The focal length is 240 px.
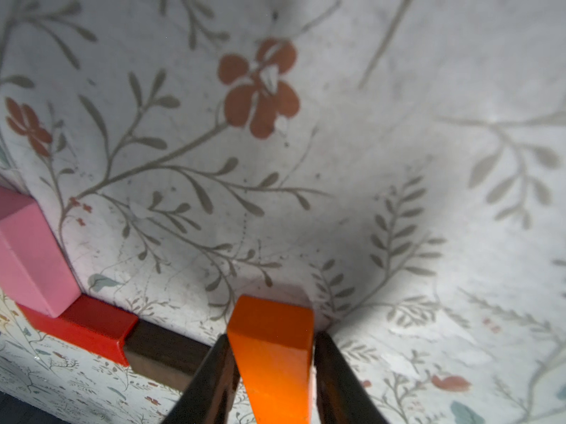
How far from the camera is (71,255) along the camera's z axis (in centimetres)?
11.0

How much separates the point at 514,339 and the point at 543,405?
0.04 m

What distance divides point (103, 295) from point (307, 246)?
11.9 cm

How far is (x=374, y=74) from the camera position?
0.148ft

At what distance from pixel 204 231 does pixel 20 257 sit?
0.259ft

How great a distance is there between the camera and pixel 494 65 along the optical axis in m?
0.04

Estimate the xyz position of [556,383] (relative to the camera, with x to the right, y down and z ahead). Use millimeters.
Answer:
(89, 52, 80)

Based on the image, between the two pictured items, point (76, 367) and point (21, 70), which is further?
point (76, 367)

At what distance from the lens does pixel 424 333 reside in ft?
0.27

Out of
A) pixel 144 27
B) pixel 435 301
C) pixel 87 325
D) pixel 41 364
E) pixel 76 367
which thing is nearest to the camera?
pixel 144 27

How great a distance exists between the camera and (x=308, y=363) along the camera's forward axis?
0.277 ft

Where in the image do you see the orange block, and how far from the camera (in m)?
(273, 366), 0.089 m

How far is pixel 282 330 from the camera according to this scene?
0.08 metres

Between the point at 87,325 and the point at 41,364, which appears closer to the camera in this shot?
the point at 87,325

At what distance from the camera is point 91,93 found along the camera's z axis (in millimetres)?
61

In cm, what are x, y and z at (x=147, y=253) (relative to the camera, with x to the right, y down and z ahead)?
(-5.4, 1.5, 9.4)

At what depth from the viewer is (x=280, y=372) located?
0.09 meters

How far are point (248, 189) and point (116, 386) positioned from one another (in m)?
0.28
